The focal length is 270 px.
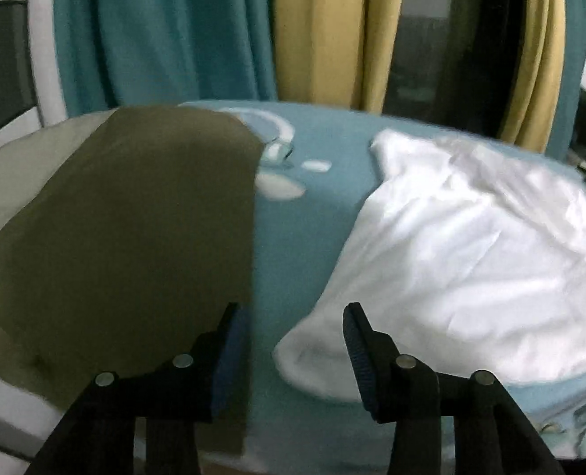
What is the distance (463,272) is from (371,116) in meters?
0.435

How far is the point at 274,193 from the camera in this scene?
0.285 metres

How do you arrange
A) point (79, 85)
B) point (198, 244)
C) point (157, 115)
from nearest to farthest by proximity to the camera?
1. point (198, 244)
2. point (157, 115)
3. point (79, 85)

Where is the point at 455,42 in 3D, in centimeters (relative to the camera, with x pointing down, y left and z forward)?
(-87.6, -72.6, 83.3)

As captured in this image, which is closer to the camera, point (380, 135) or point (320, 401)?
point (320, 401)

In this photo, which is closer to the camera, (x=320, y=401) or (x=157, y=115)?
(x=320, y=401)

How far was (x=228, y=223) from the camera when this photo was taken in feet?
0.714

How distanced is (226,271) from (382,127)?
0.430m

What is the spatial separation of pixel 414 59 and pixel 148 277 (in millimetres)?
1354

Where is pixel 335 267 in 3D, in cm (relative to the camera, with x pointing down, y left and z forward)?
(2.4, -3.3, 21.1)

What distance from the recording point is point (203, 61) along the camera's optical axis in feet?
1.671

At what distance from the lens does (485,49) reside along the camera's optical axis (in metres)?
0.751

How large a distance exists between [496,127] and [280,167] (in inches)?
42.92

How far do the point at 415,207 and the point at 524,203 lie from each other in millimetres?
224

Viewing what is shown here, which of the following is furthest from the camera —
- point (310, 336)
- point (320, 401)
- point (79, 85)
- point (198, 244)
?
point (79, 85)

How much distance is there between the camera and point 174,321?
0.153 m

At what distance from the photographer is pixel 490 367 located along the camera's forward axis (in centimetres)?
13.5

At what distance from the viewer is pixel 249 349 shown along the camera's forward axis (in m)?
0.161

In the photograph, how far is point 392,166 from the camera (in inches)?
12.84

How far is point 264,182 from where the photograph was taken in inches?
11.86

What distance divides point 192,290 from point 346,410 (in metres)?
0.123

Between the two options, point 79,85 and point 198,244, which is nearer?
point 198,244

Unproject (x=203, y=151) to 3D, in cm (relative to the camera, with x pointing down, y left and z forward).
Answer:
(-8.5, 8.8, 25.1)
